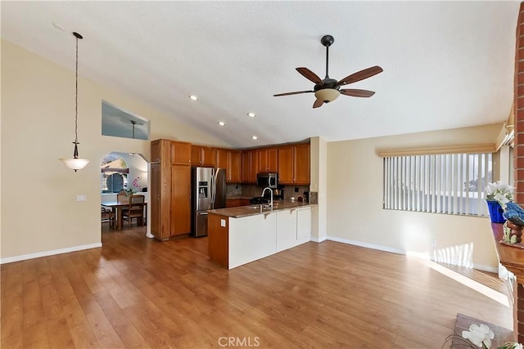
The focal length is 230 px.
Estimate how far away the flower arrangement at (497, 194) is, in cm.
171.2
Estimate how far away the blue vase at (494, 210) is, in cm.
199.3
